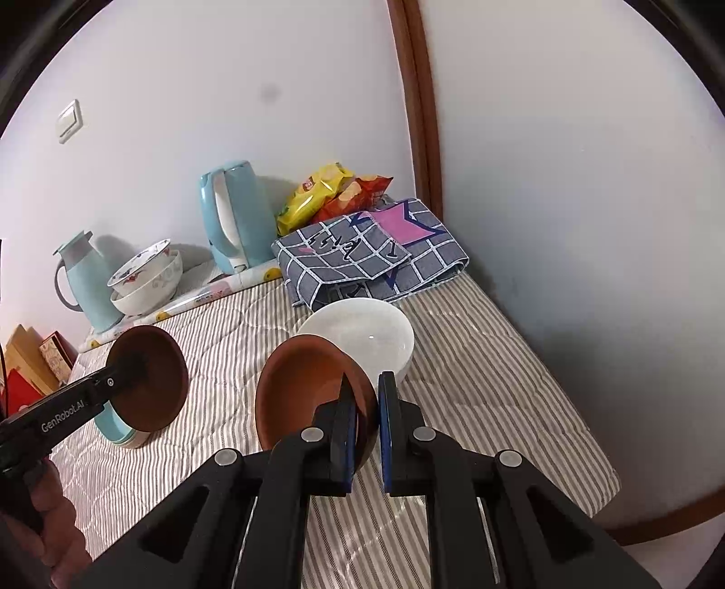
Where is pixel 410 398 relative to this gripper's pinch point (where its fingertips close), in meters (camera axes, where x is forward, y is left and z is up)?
(0.151, -0.043, -0.057)

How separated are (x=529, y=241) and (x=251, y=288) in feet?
1.59

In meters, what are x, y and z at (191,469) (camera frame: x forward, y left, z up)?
(0.234, 0.203, -0.184)

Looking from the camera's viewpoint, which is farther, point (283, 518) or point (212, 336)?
point (212, 336)

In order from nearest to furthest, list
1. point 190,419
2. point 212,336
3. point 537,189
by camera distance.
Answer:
1. point 190,419
2. point 537,189
3. point 212,336

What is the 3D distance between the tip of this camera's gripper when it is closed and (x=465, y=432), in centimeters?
17.0

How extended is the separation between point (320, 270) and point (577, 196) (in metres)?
0.36

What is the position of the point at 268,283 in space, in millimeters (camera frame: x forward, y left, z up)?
(472, 178, 45)

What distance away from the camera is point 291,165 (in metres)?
0.54

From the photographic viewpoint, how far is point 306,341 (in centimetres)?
11.7

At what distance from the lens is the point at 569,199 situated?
27.9 cm

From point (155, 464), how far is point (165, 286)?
344mm

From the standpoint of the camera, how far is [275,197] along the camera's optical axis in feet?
1.89

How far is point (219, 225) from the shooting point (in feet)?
1.24

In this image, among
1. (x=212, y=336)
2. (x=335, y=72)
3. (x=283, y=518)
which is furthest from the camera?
(x=335, y=72)

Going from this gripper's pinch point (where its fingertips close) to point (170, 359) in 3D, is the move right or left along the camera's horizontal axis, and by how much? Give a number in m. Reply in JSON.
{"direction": "left", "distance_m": 0.133}

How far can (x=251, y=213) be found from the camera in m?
0.45

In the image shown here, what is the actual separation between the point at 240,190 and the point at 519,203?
473mm

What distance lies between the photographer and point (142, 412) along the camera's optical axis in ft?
0.44

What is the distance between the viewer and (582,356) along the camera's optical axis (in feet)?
1.09

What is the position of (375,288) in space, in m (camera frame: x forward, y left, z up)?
(0.403, -0.010, 0.030)

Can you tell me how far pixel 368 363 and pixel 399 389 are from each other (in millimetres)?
44

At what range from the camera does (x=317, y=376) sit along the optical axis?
12.5cm

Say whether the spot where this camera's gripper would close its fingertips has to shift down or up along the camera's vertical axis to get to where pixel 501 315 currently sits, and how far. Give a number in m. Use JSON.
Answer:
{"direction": "up", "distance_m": 0.027}

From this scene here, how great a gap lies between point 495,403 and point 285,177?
0.58m

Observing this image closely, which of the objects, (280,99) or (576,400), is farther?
(280,99)

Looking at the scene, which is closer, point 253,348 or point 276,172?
point 253,348
